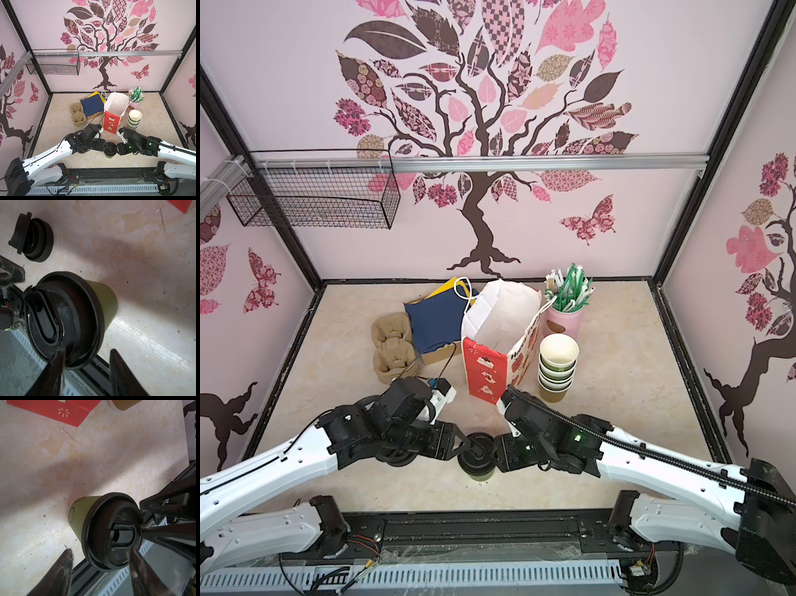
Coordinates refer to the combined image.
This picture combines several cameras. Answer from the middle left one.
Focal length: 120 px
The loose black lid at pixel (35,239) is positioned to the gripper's left.
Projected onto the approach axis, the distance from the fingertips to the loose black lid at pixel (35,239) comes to 20.7 centimeters.
